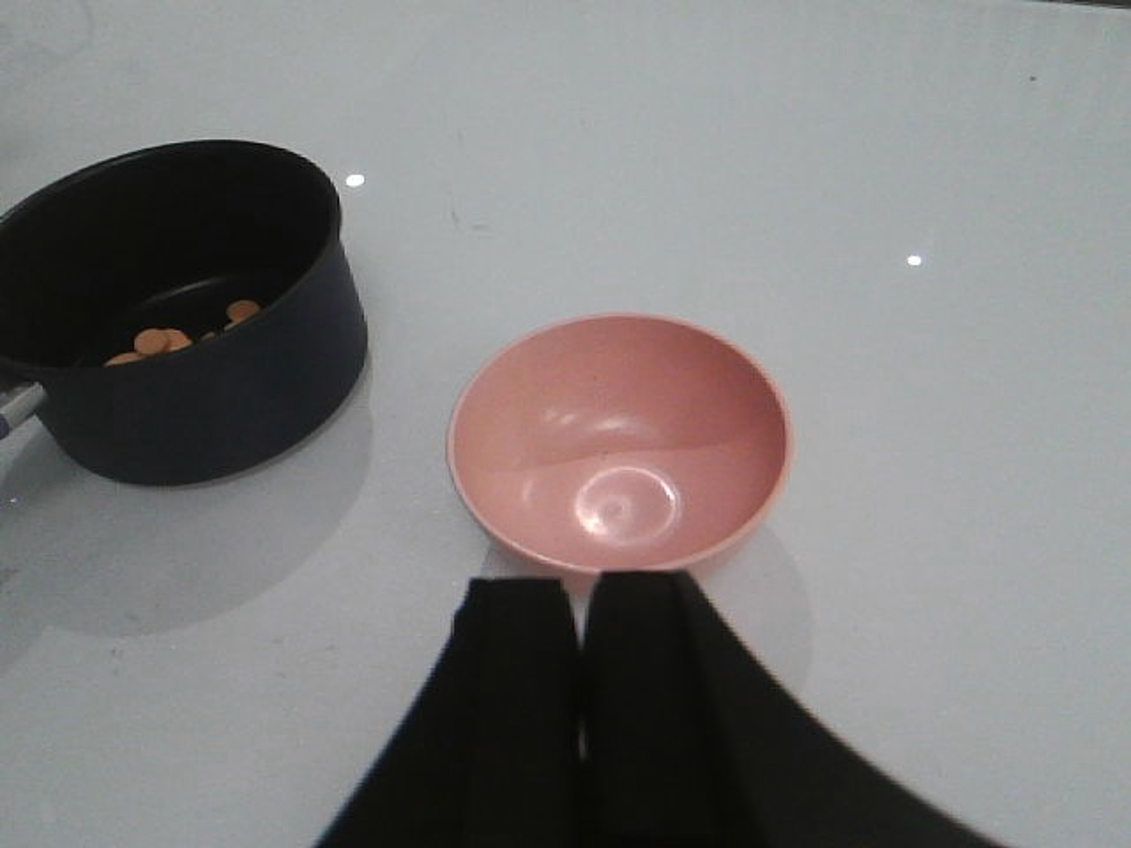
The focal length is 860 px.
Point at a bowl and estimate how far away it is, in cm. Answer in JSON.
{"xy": [619, 442], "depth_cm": 40.6}
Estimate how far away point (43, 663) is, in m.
0.363
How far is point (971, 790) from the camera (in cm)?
29.9
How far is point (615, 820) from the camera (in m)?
0.075
